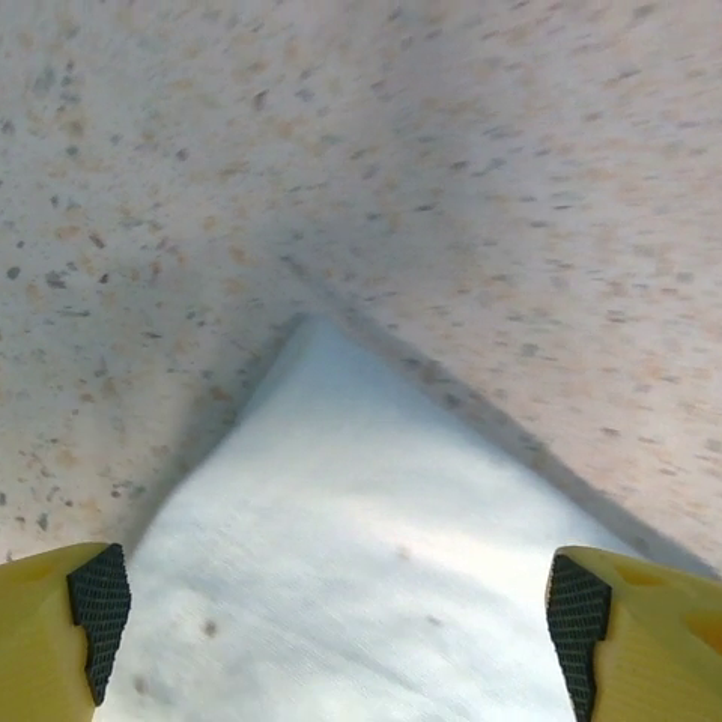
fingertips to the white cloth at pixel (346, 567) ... 2.0in
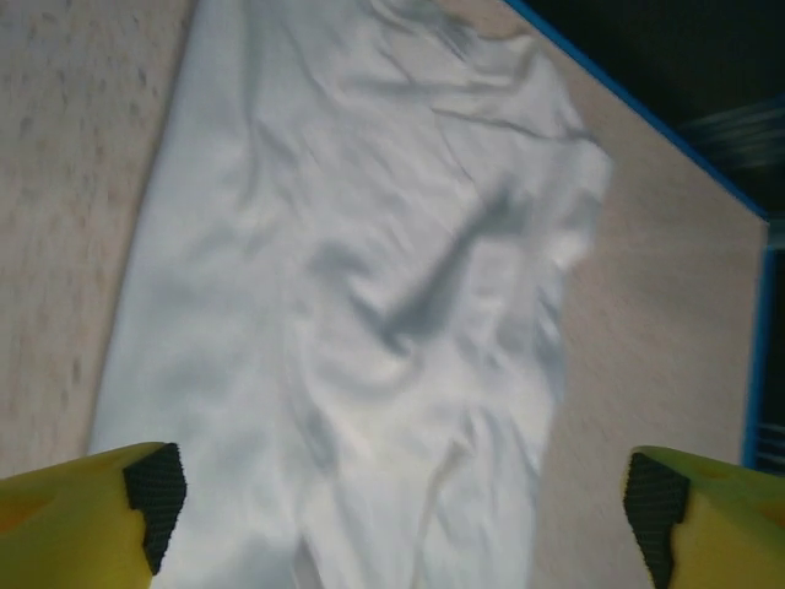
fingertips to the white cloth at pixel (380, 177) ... 7.5in
